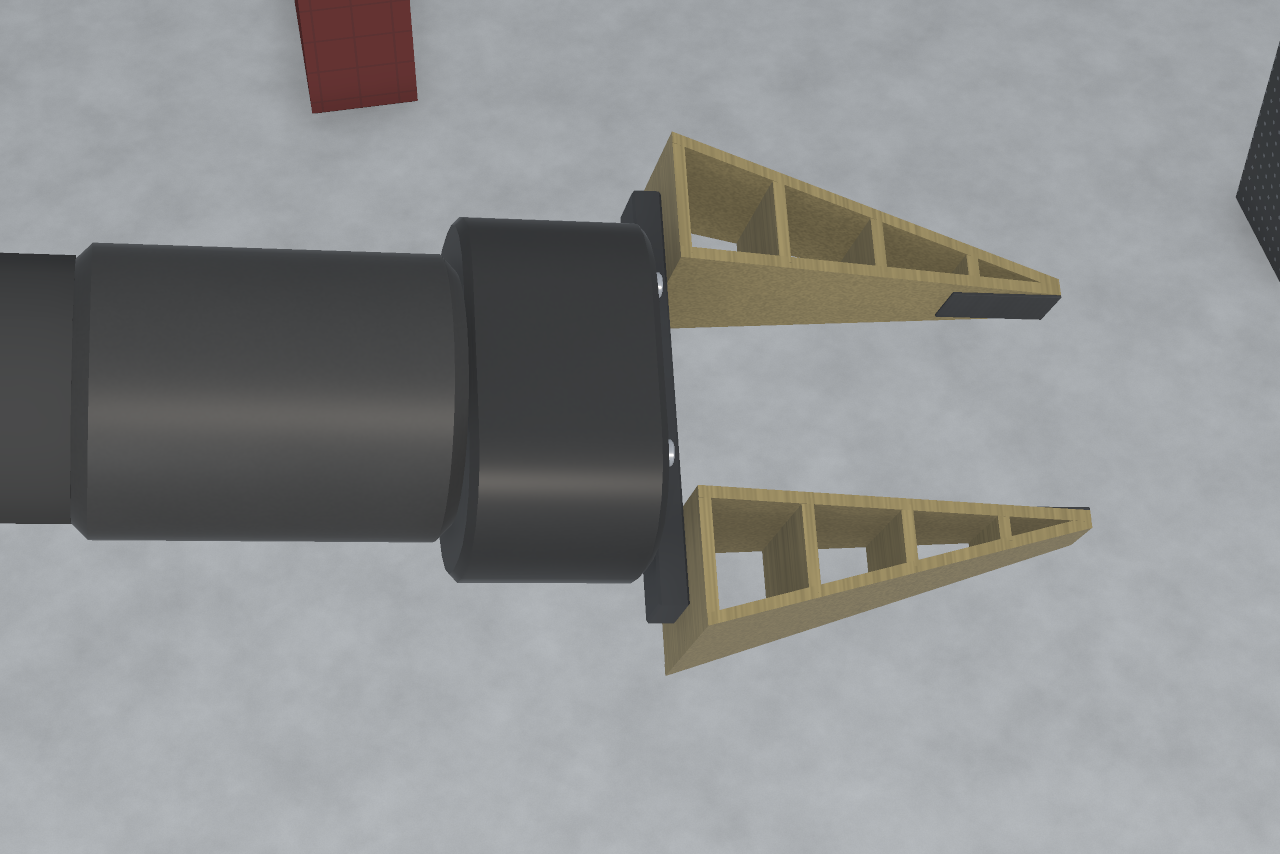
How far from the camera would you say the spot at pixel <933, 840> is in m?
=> Roughly 1.70 m
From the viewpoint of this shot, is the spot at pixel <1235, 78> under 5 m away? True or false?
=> True
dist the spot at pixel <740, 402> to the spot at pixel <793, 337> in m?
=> Roughly 0.09 m
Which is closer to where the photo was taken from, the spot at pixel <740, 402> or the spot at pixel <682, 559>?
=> The spot at pixel <682, 559>
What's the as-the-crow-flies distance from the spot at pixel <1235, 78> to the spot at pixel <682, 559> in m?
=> Roughly 1.93 m
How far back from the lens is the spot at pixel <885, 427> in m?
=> Roughly 1.95 m
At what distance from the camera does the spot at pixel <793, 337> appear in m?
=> Roughly 2.02 m
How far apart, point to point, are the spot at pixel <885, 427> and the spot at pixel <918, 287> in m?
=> Roughly 1.49 m
